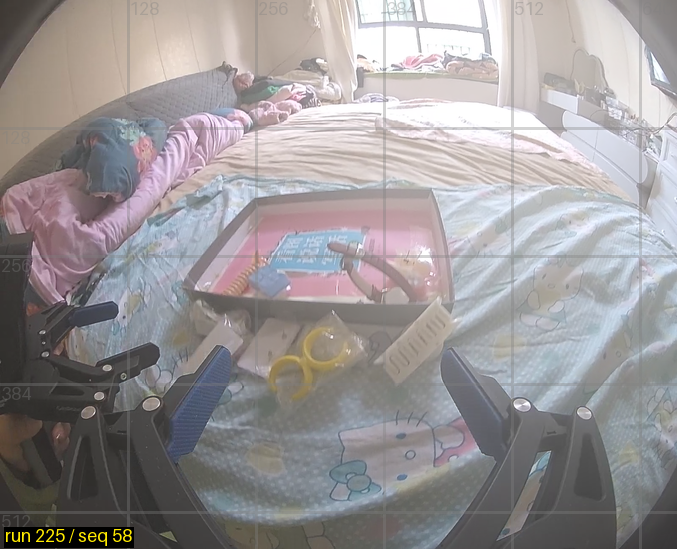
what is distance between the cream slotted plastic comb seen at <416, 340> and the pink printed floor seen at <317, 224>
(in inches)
10.2 inches
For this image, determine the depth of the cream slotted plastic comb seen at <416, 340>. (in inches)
7.4 inches
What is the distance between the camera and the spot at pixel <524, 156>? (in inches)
20.4 inches
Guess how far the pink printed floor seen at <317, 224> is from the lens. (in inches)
15.5 inches
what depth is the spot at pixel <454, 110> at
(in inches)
39.5 inches
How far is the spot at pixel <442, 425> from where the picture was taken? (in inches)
6.2 inches
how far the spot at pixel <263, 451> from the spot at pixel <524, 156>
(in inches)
32.6 inches
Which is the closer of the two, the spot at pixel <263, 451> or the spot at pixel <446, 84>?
The spot at pixel <263, 451>
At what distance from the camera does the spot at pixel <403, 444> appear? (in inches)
6.1 inches
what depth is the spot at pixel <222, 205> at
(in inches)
21.4 inches
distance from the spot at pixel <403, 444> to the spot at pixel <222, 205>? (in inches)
22.7 inches
